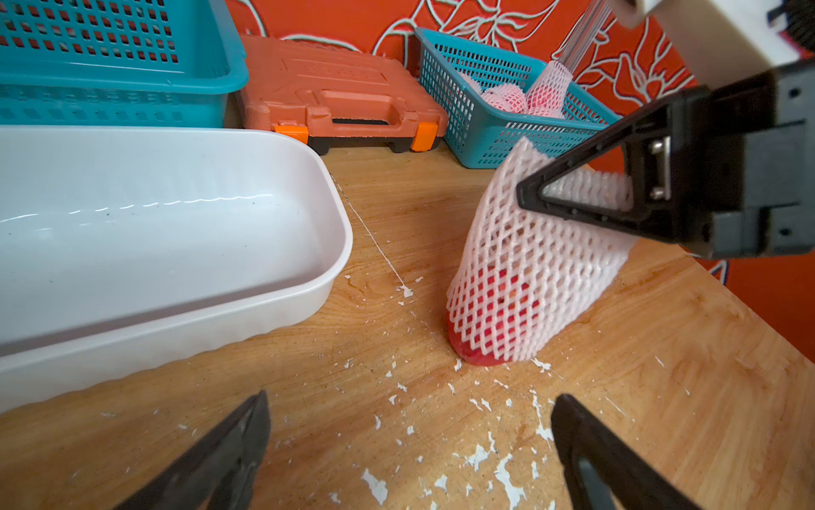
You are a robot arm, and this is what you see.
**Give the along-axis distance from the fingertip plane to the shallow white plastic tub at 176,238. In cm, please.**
about 15.0 centimetres

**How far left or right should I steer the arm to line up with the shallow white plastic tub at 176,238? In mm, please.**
194 millimetres left

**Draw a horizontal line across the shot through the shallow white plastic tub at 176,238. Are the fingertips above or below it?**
below

